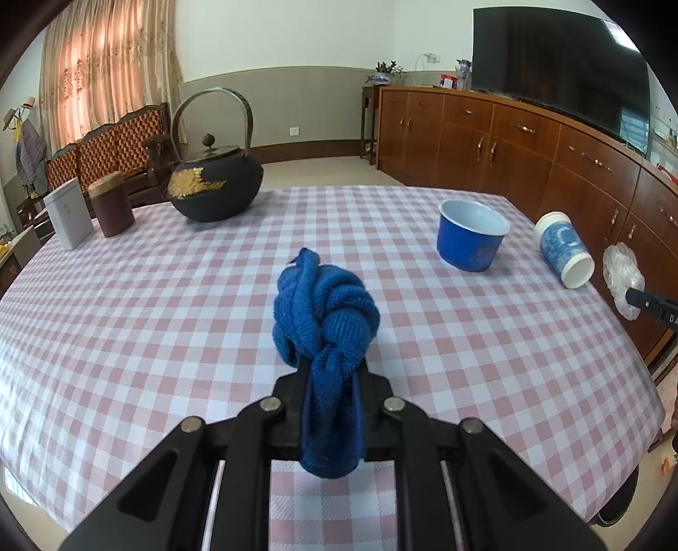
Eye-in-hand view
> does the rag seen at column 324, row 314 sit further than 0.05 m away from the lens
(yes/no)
Yes
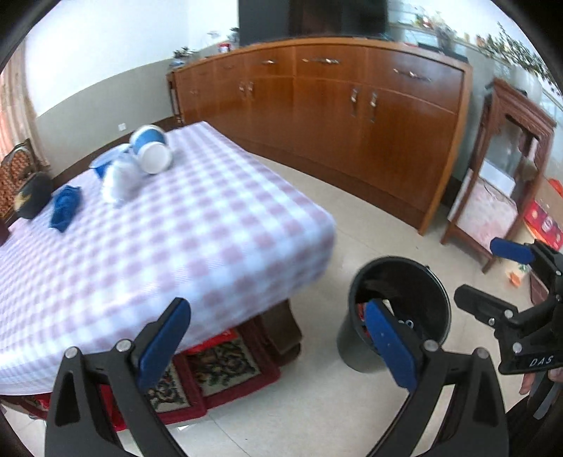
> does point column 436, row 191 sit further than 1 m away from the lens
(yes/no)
No
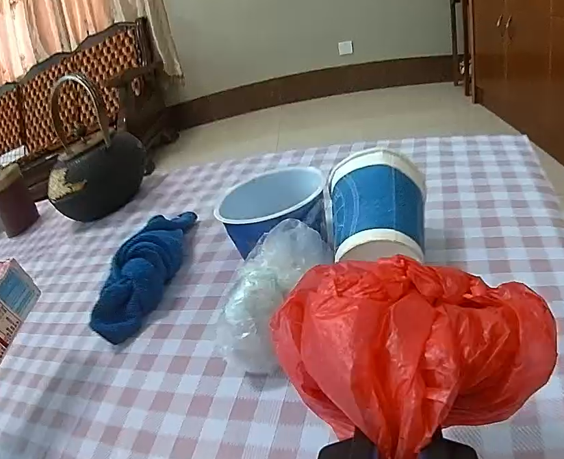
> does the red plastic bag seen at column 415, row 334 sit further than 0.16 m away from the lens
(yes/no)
No
